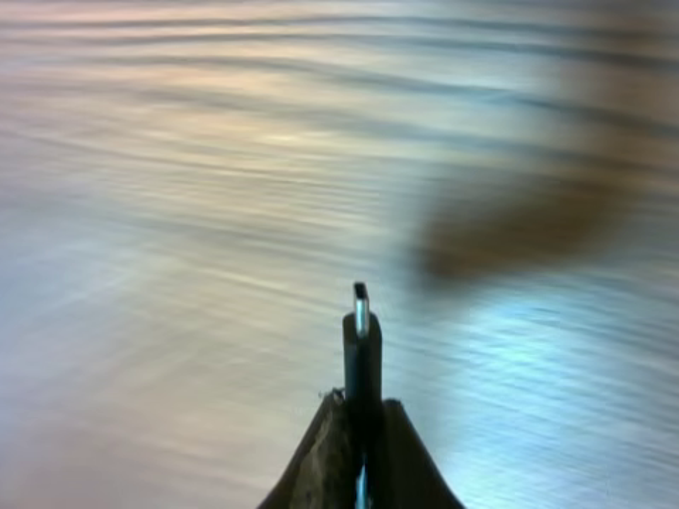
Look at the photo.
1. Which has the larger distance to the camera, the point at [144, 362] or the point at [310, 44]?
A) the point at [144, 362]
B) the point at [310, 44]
A
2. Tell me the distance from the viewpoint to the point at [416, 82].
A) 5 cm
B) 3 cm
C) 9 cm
C
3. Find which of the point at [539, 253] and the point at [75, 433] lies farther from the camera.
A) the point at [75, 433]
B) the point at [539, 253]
A
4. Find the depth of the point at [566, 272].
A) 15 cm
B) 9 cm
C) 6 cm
B
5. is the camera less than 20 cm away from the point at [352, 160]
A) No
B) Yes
B
